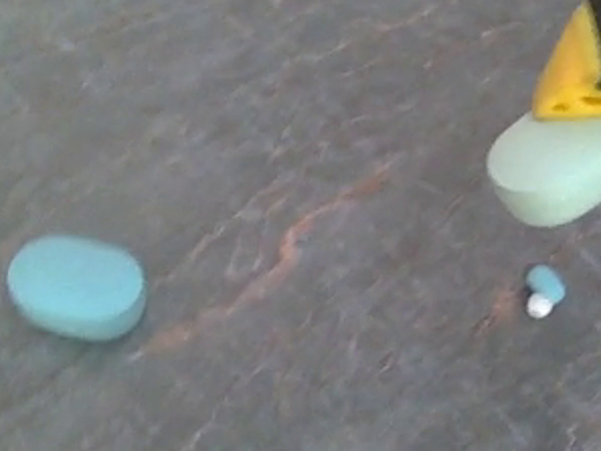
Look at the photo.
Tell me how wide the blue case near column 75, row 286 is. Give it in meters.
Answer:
Around 0.061 meters across.
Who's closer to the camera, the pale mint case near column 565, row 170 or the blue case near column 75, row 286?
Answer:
Looks like the pale mint case.
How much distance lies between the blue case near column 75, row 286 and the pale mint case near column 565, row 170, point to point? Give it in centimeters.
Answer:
Approximately 21.6 centimeters.
